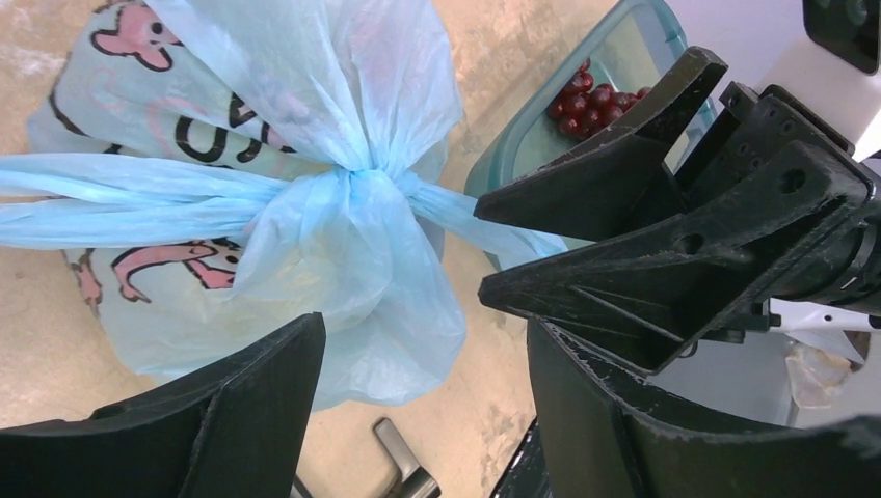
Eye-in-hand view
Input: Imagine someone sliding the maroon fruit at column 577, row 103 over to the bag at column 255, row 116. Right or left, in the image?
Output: left
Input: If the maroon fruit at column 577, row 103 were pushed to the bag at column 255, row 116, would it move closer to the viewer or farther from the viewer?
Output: closer
